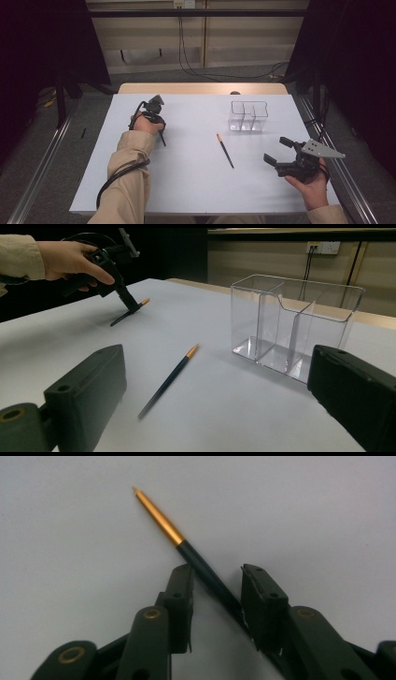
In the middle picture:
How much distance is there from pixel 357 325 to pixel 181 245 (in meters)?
1.223

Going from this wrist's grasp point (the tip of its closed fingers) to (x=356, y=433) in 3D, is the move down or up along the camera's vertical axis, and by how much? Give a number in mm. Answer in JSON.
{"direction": "down", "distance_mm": 25}

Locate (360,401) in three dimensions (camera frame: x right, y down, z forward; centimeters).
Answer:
(5.3, 2.0, 6.5)

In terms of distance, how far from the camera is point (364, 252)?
3.678 feet

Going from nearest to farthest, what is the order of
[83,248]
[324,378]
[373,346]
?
[324,378] → [373,346] → [83,248]

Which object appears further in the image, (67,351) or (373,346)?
(67,351)

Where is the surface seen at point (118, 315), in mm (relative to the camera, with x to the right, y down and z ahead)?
(-178, -55, 454)

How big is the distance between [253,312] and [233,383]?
88 millimetres

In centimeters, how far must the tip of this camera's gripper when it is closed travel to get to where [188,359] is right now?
17.6

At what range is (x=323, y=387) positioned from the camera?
0.082 meters

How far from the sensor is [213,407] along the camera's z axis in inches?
8.43

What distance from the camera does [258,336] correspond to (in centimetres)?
25.0

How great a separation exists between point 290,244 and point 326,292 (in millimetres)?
1339

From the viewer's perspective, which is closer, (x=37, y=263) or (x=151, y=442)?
(x=151, y=442)

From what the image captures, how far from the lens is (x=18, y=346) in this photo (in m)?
0.370

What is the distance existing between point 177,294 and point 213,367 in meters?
0.325

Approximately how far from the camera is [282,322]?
0.714ft

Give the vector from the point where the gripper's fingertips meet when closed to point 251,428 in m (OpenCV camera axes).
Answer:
(0.041, 0.077, 0.078)

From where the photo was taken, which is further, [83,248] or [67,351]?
[83,248]

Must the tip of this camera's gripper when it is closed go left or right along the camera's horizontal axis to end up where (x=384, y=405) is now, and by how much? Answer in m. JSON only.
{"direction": "right", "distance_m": 0.045}

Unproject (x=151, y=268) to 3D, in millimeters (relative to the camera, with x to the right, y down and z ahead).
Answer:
(-306, -474, 1351)

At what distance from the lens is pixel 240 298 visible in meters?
0.247

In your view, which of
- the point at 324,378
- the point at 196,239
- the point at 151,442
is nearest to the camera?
the point at 324,378

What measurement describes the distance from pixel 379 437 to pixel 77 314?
0.545 meters

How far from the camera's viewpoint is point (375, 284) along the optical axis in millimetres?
1156

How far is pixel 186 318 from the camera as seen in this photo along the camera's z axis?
0.410m

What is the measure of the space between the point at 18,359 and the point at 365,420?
17.31 inches
